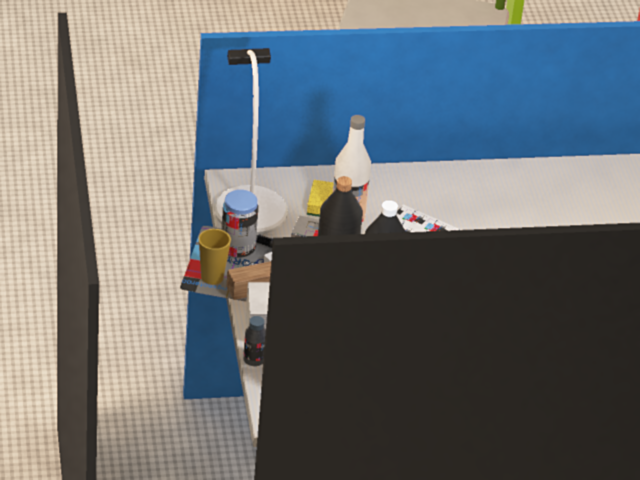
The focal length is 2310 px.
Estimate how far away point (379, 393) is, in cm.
435.5
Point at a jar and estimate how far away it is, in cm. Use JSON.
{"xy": [240, 222], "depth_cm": 487.2}
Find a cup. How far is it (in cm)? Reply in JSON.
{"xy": [213, 255], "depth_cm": 480.5}
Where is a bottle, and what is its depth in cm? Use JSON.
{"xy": [254, 342], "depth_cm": 464.6}
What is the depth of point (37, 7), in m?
6.994
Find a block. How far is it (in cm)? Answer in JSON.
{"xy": [246, 276], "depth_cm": 482.3}
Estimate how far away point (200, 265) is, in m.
4.858
